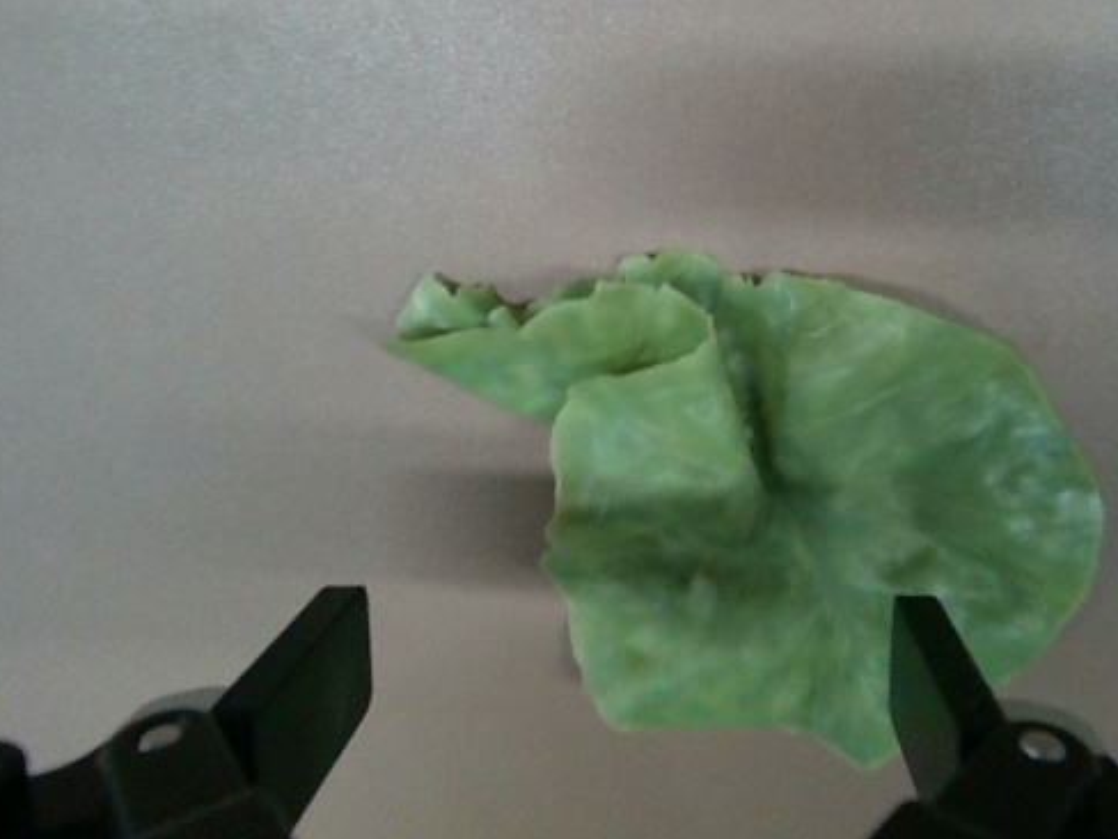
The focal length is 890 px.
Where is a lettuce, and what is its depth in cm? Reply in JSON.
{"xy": [796, 521], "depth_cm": 18.2}
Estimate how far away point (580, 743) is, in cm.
20.2
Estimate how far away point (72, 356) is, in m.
0.19
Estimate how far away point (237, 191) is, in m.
0.18
